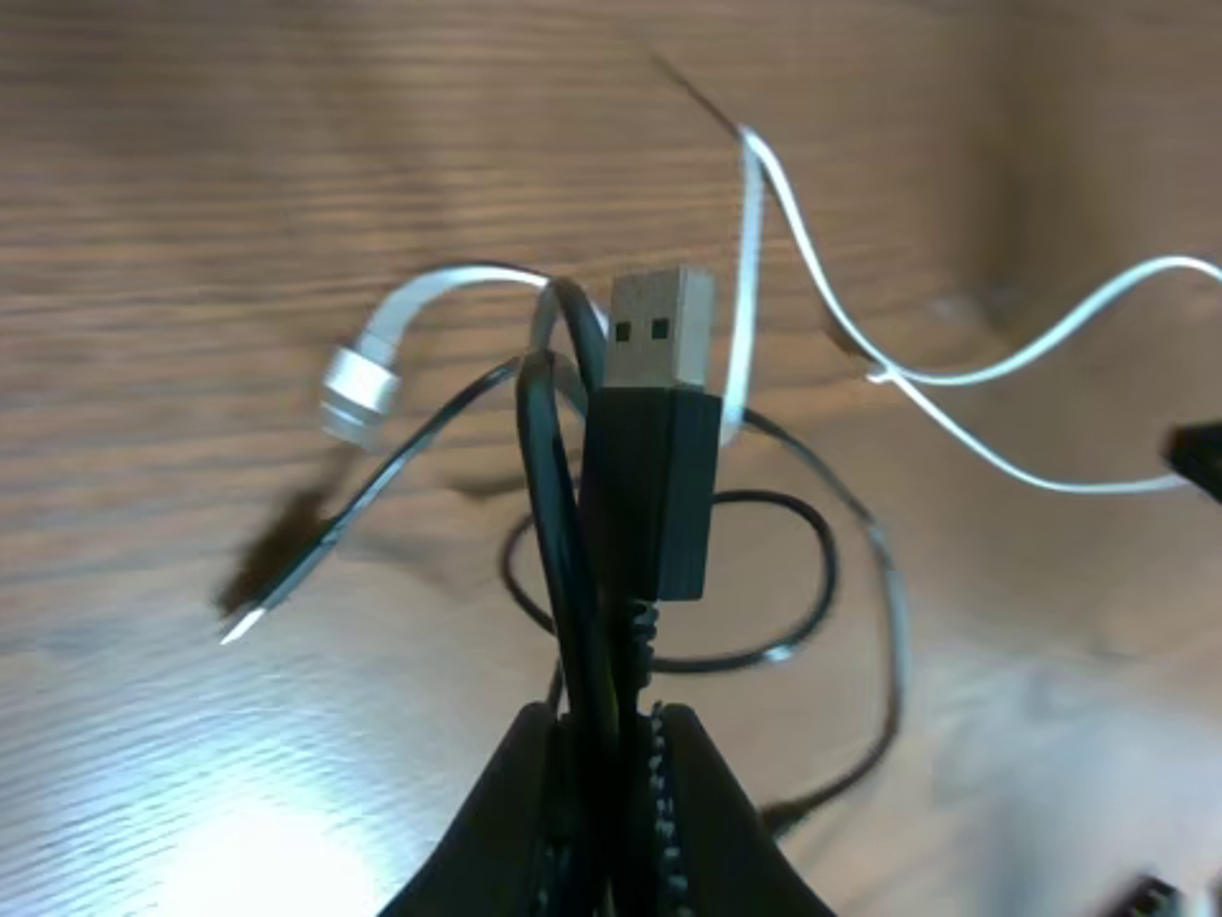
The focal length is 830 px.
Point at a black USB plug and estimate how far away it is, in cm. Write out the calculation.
Pixel: (653, 411)
Edge pixels: (638, 599), (665, 272)
Span in pixels = √((665 - 638)² + (599 - 272)²) = 328 px
True span ≈ 3.6 cm
Depth = focal length × true span / span in pixels = 830 × 3.6 / 328 = 9.1 cm
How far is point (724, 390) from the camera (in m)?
0.350
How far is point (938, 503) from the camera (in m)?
0.432
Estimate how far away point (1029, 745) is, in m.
0.494
